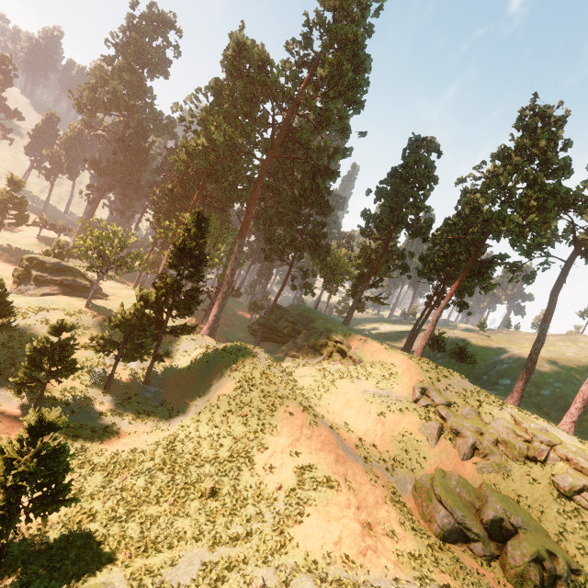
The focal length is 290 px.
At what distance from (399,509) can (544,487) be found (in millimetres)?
10166

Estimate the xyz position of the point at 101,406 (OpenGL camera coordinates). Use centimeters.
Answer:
(-1421, -831, -2170)

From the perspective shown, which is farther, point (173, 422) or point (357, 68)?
point (357, 68)

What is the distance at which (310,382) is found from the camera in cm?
2869

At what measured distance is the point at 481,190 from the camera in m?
33.7

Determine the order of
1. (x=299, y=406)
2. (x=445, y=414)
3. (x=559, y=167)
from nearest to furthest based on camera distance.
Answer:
1. (x=299, y=406)
2. (x=445, y=414)
3. (x=559, y=167)

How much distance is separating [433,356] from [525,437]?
2789 centimetres

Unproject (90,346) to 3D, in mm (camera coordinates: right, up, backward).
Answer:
(-16202, -4206, -23406)

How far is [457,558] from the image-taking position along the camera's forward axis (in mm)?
15859

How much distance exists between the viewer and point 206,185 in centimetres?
5359

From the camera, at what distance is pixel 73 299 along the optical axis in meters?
34.7

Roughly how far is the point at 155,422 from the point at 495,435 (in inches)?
1020

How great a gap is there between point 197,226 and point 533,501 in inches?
1229

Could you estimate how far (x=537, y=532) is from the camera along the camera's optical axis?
56.6 ft

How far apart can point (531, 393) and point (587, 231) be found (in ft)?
61.9

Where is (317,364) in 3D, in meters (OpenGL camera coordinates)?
(2.63, -7.90, -33.06)

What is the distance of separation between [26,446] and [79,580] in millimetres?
5144

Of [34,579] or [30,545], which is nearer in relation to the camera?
[34,579]

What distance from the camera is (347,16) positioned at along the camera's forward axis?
130ft

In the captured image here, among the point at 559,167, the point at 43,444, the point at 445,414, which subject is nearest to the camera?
the point at 43,444

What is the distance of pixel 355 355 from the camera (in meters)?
31.8

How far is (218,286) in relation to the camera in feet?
169

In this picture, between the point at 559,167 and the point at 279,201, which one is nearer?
the point at 559,167
